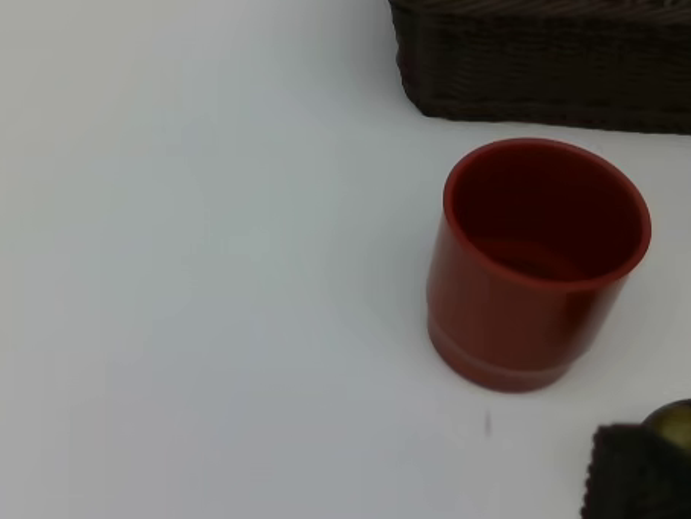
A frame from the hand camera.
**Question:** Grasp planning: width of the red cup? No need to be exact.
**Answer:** about 7 cm

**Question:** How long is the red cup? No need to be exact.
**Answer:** about 11 cm

